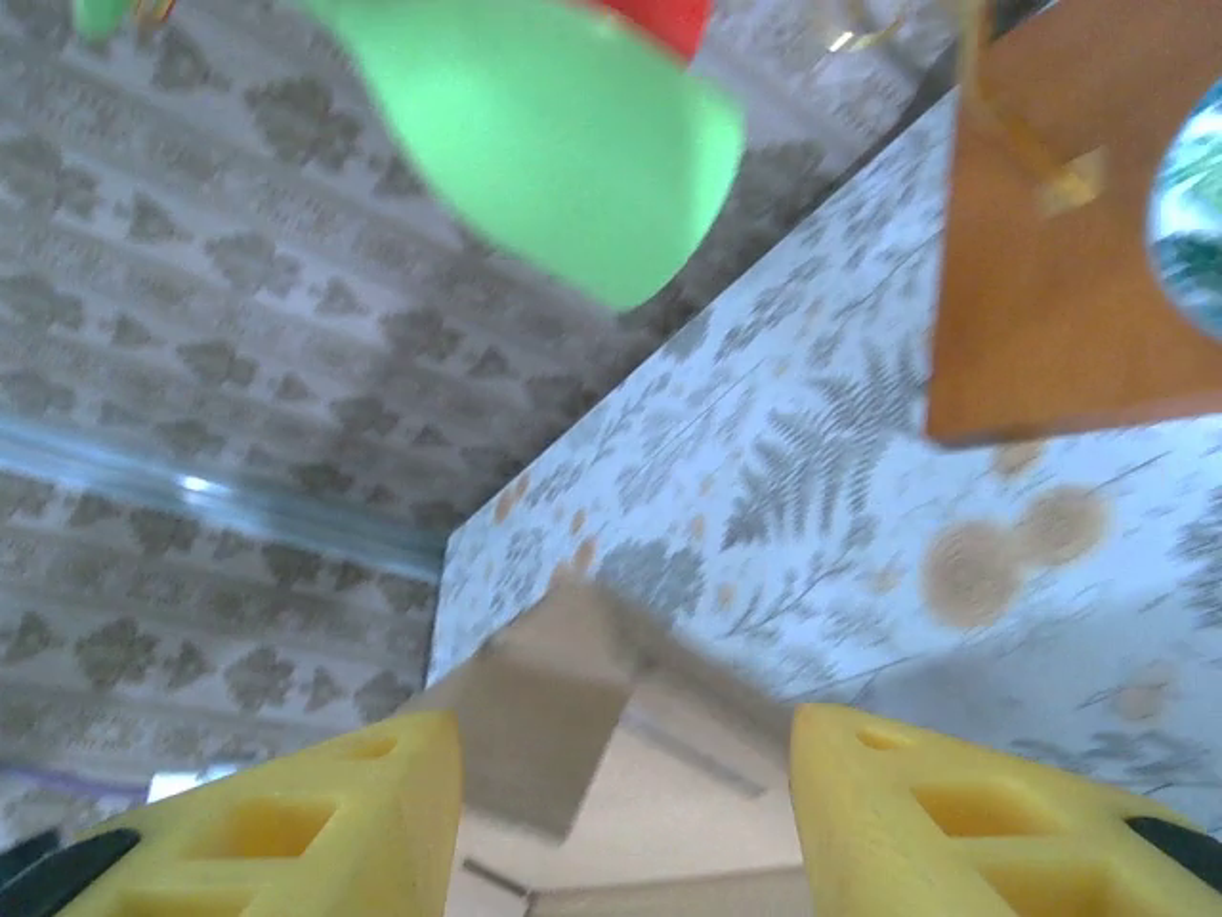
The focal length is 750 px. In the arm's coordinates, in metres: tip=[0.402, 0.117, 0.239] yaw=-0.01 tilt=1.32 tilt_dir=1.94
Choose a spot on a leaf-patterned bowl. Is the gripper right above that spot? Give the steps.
Leaf-patterned bowl: at (1186, 201)
Where the gripper would land: right of the image
Offset right in the image ≈ 0.072 m (as if seen from straight overhead; perspective puts the point's pixel left of the landing spot)
Offset up in the image ≈ 0.171 m
Image right, in the arm's axes = (cos(yaw), sin(yaw)) = (cos(-0.01), sin(-0.01)) = (1.000, -0.010)
Image up, in the arm's axes = (-sin(yaw), cos(yaw)) = (0.010, 1.000)
Move = offset right * image right + offset up * image up = 0.072 * (1.000, -0.010) + 0.171 * (0.010, 1.000) = (0.074, 0.170) m
Goal = tip + move = (0.402, 0.117) + (0.074, 0.170) = (0.476, 0.287) m
Length of the move = sqrt(0.074^2 + 0.170^2) = 0.185 m
Lined up (within 0.02 m)? 0.185 >= 0.02, so no
